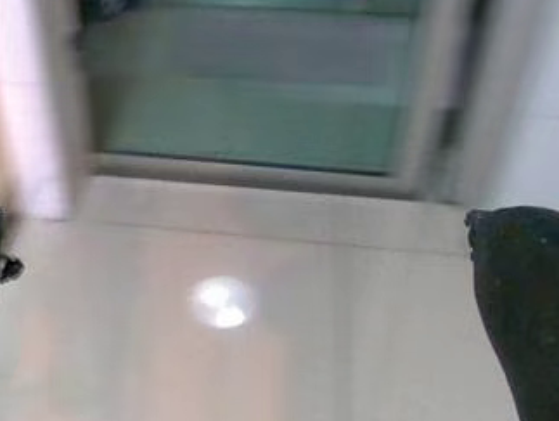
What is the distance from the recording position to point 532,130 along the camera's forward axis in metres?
0.93

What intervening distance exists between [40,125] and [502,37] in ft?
2.15

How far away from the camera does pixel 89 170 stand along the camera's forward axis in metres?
1.16

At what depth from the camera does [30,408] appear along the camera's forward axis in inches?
34.16

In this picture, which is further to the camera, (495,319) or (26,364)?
(26,364)

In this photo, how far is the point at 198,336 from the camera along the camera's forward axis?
96.5cm

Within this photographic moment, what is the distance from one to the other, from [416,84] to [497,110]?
119mm

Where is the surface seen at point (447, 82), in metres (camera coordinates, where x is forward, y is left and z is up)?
(1.043, -0.239, 0.186)

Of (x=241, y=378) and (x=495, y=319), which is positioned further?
(x=241, y=378)

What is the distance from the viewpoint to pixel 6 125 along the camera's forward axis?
980 millimetres

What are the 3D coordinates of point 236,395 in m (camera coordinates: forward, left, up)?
(0.900, 0.057, -0.231)

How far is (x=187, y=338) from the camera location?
0.96 meters

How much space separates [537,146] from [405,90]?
0.22 metres

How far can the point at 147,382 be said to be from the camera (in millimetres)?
906

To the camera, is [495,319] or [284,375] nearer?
[495,319]

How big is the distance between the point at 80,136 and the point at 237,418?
0.51m

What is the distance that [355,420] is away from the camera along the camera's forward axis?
0.89 meters

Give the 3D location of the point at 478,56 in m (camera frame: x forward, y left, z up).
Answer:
(1.015, -0.275, 0.217)

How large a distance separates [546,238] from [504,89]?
0.95 metres

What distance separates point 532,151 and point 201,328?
0.49 m

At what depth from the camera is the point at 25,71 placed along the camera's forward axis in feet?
3.06
